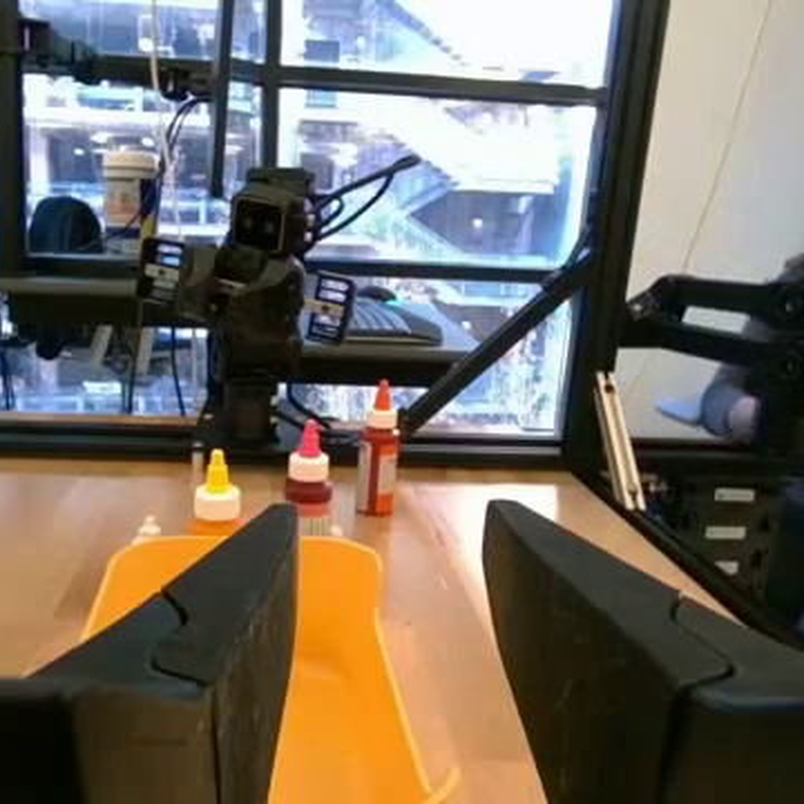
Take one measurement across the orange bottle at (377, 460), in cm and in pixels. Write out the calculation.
Physical size ≈ 11.8 cm
Opposite edges: (373, 514), (385, 381)
Size in the image = √((385 - 373)² + (514 - 381)²) = 134 px
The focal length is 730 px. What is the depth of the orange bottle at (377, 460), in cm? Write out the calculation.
Depth = focal length · physical size / size in the image = 730 · 11.8 / 134 = 64.3 cm
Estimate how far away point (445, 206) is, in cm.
324.5
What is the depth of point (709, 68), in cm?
243.1
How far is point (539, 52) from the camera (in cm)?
307.2
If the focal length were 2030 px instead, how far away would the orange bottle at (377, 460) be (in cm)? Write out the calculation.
Depth = focal length · physical size / size in the image = 2030 · 11.8 / 134 = 178.8 cm
